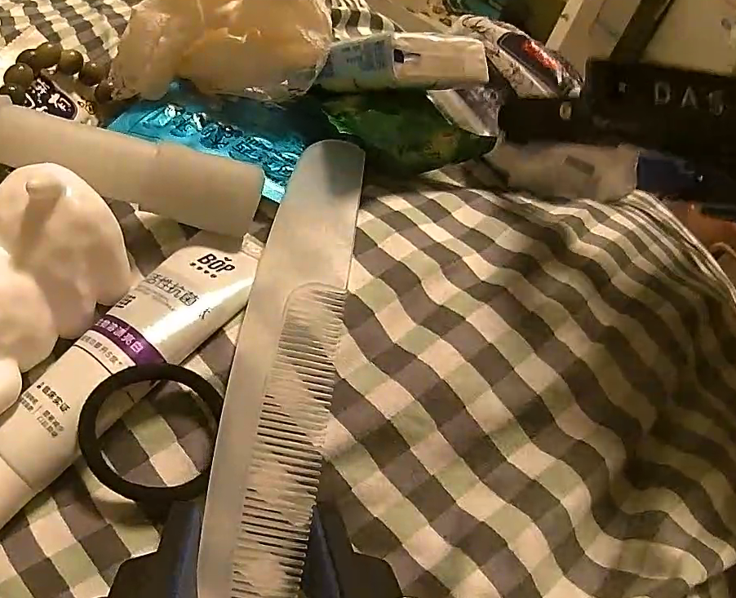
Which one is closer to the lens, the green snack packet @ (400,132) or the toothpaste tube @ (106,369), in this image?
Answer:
The toothpaste tube.
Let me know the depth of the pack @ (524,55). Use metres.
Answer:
Roughly 0.217 m.
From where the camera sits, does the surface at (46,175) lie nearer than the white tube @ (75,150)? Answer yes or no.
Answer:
Yes.
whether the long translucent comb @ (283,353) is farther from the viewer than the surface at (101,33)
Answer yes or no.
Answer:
No.
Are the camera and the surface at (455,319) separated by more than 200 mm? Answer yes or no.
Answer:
No.
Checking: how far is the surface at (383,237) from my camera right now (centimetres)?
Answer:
Roughly 16.2 cm.
